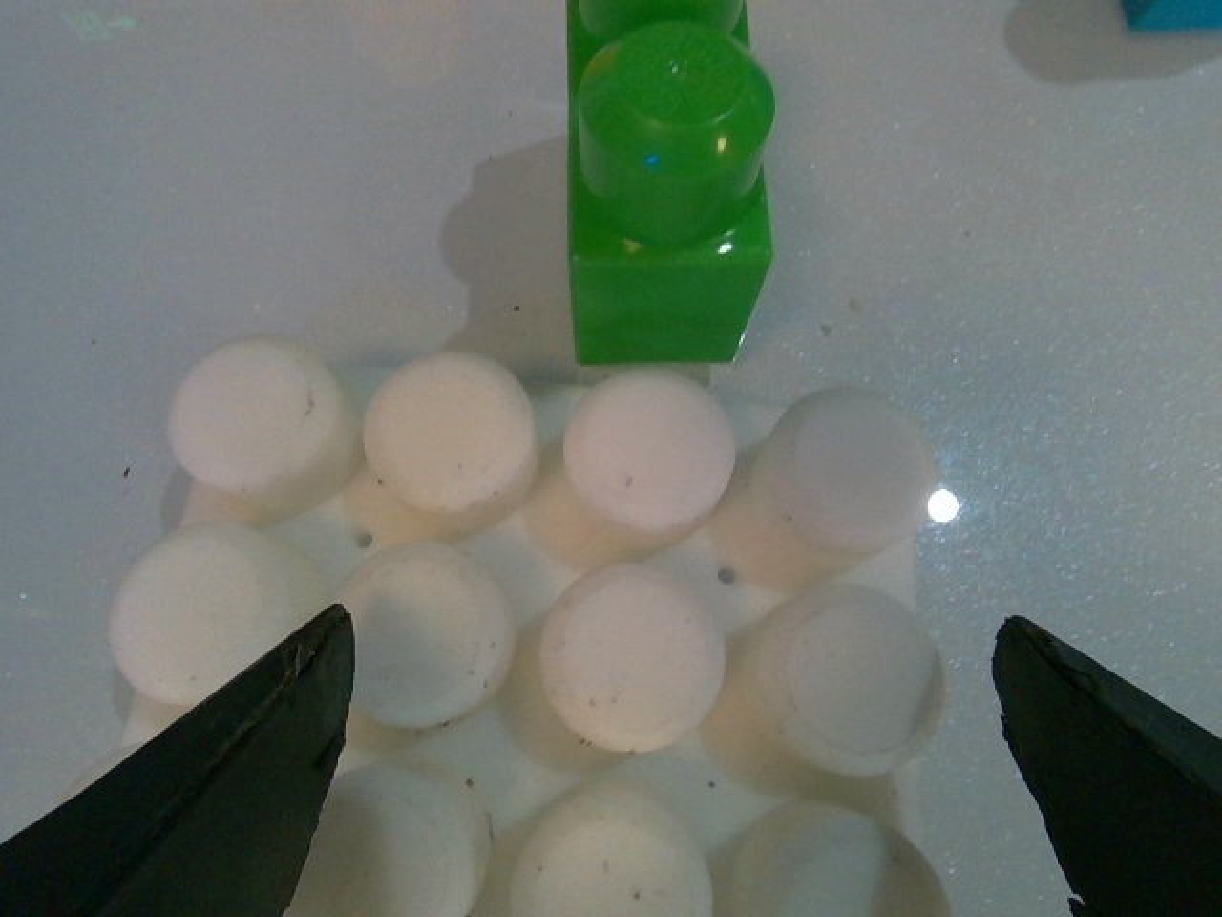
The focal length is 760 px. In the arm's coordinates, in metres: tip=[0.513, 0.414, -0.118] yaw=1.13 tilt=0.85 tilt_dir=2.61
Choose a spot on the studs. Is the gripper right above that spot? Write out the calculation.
Studs: pixel (631, 652)
Spot straight below the gripper: (654, 647)
Offset right in the picture ≈ -0.004 m
Offset up in the picture ≈ -0.002 m
Picture right, in the arm's axes = (cos(yaw), sin(yaw)) = (cos(1.13), sin(1.13)) = (0.427, 0.904)
Picture up, in the arm's axes = (-sin(yaw), cos(yaw)) = (-0.904, 0.427)
Move = offset right × picture right + offset up × picture up = -0.004 × (0.427, 0.904) + (-0.002) × (-0.904, 0.427) = (0.000, -0.004) m
Target = tip + move = (0.513, 0.414) + (0.000, -0.004) = (0.513, 0.410) m
Distance to move = √(0.000² + (-0.004)²) = 0.004 m
Lined up (within 0.02 m)? 0.004 < 0.02, so yes
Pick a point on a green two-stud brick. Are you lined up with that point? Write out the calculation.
Green two-stud brick: pixel (667, 191)
Spot straight below the gripper: (654, 647)
Offset right in the picture ≈ -0.002 m
Offset up in the picture ≈ 0.061 m
Picture right, in the arm's axes = (cos(yaw), sin(yaw)) = (cos(1.13), sin(1.13)) = (0.427, 0.904)
Picture up, in the arm's axes = (-sin(yaw), cos(yaw)) = (-0.904, 0.427)
Move = offset right × picture right + offset up × picture up = -0.002 × (0.427, 0.904) + 0.061 × (-0.904, 0.427) = (-0.056, 0.024) m
Target = tip + move = (0.513, 0.414) + (-0.056, 0.024) = (0.457, 0.438) m
Distance to move = √((-0.056)² + 0.024²) = 0.061 m
Lined up (within 0.02 m)? 0.061 ≥ 0.02, so no
